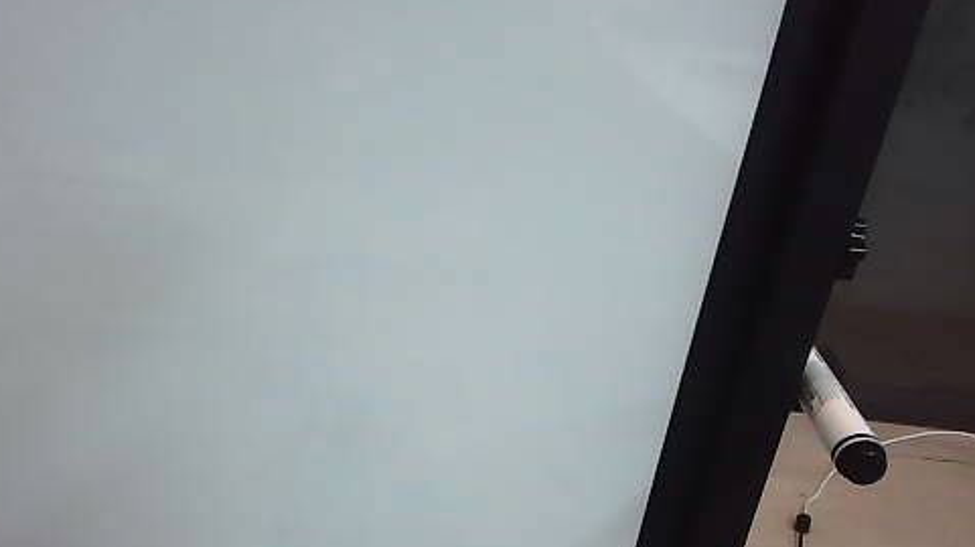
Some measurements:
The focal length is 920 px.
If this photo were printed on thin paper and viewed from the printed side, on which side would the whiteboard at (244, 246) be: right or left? left
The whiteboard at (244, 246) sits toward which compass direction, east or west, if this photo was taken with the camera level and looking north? west
